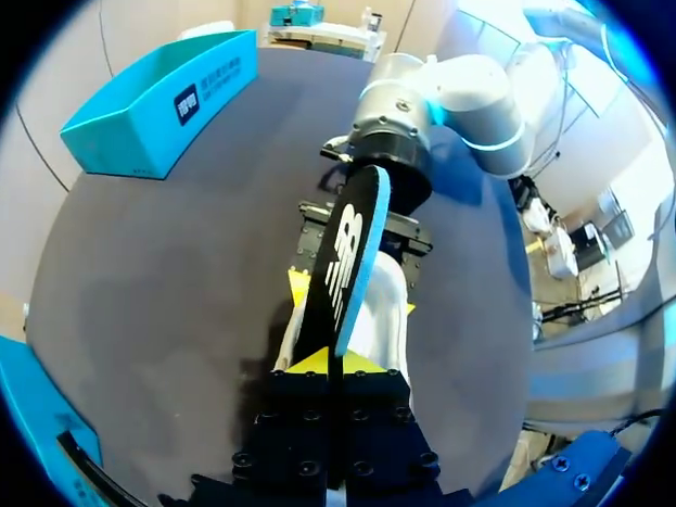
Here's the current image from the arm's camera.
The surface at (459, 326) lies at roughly 25.5 centimeters from the camera.
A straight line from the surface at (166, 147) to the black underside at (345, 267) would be 33.3 centimeters long.
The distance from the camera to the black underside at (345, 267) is 10.3 centimeters.
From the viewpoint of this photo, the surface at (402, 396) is 7.2 centimeters away.
